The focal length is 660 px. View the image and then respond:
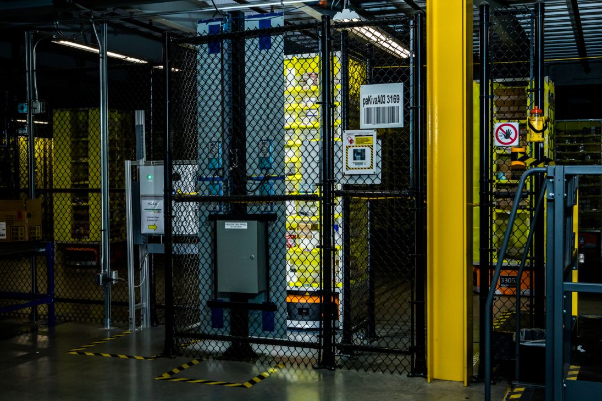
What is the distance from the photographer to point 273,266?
7.20 metres

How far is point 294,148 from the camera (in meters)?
8.29

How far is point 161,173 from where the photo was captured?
825 cm

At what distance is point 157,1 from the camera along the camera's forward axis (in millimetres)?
8131

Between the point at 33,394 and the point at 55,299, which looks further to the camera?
the point at 55,299

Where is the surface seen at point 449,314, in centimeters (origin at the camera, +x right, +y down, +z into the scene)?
(136, 104, 597)

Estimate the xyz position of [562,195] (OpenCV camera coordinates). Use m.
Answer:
(1.54, -0.03, 3.85)

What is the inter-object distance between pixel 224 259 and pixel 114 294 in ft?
17.2

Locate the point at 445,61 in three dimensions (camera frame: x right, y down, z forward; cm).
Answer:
(131, -127, 597)

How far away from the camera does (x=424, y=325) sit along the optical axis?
613 cm

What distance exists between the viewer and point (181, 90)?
7.76 meters

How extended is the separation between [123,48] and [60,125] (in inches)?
127

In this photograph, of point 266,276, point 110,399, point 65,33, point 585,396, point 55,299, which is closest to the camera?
point 585,396

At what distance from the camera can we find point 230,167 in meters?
7.12

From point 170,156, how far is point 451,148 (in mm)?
3045

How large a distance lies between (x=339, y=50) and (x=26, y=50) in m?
4.48

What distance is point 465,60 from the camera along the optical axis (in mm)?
5918

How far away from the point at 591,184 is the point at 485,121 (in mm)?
8870

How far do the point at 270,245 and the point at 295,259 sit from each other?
106cm

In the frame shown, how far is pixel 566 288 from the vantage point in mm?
3864

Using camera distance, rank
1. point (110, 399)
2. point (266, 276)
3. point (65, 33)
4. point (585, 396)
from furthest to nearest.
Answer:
1. point (65, 33)
2. point (266, 276)
3. point (110, 399)
4. point (585, 396)

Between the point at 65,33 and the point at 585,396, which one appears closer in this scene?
the point at 585,396
